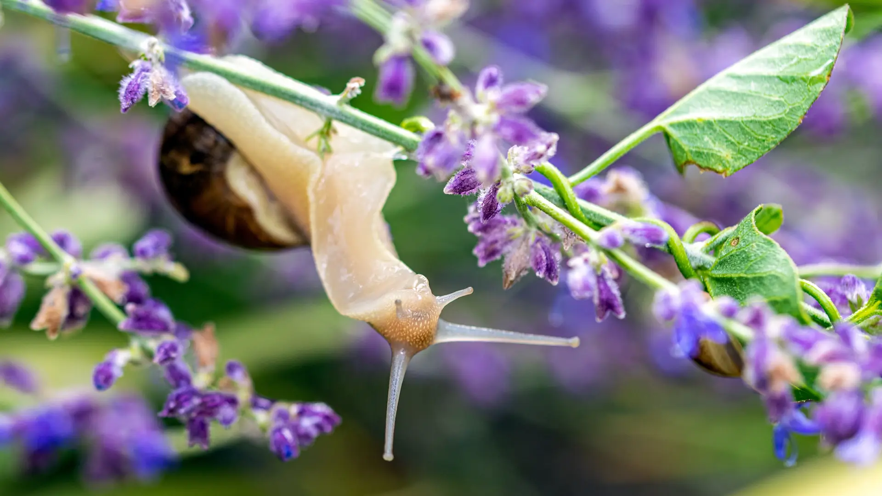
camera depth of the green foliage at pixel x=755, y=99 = 0.095 metres
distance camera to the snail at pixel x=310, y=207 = 0.111 metres
